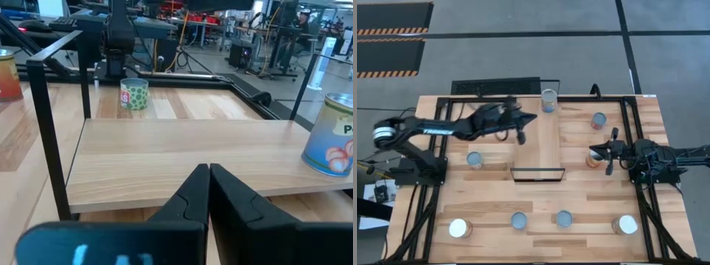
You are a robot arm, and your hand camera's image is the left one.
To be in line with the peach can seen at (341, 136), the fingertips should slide 19.1 centimetres right.
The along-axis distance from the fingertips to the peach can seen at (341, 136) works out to 19.1 centimetres.
